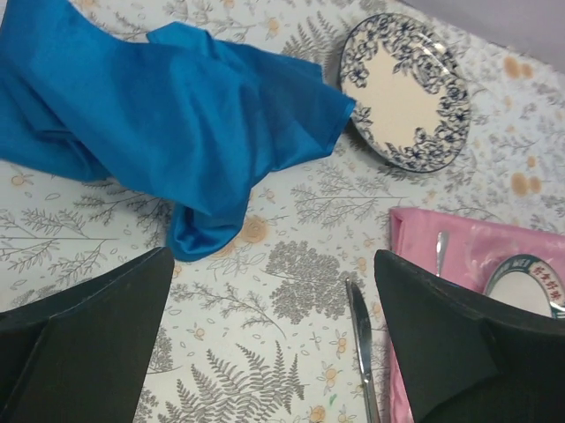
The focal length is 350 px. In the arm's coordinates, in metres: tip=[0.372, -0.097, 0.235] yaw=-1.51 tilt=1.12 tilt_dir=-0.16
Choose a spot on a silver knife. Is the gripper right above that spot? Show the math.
Silver knife: pixel (359, 313)
Going straight down, the gripper lands at: (185, 270)
Offset right in the picture ≈ 0.203 m
Offset up in the picture ≈ -0.046 m
Picture right, in the arm's axes = (cos(yaw), sin(yaw)) = (cos(-1.51), sin(-1.51)) = (0.061, -0.998)
Picture up, in the arm's axes = (-sin(yaw), cos(yaw)) = (0.998, 0.061)
Move = offset right * picture right + offset up * picture up = 0.203 * (0.061, -0.998) + (-0.046) * (0.998, 0.061) = (-0.034, -0.205) m
Goal = tip + move = (0.372, -0.097) + (-0.034, -0.205) = (0.338, -0.302) m
Distance to move = sqrt((-0.034)^2 + (-0.205)^2) = 0.208 m
Lined up (within 0.02 m)? 0.208 >= 0.02, so no
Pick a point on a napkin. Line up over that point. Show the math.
Napkin: pixel (481, 244)
Going straight down, the gripper lands at: (185, 270)
Offset right in the picture ≈ 0.406 m
Offset up in the picture ≈ 0.042 m
Picture right, in the arm's axes = (cos(yaw), sin(yaw)) = (cos(-1.51), sin(-1.51)) = (0.061, -0.998)
Picture up, in the arm's axes = (-sin(yaw), cos(yaw)) = (0.998, 0.061)
Move = offset right * picture right + offset up * picture up = 0.406 * (0.061, -0.998) + 0.042 * (0.998, 0.061) = (0.067, -0.403) m
Goal = tip + move = (0.372, -0.097) + (0.067, -0.403) = (0.439, -0.500) m
Distance to move = sqrt(0.067^2 + (-0.403)^2) = 0.409 m
Lined up to begin with (within 0.02 m)? 0.409 >= 0.02, so no
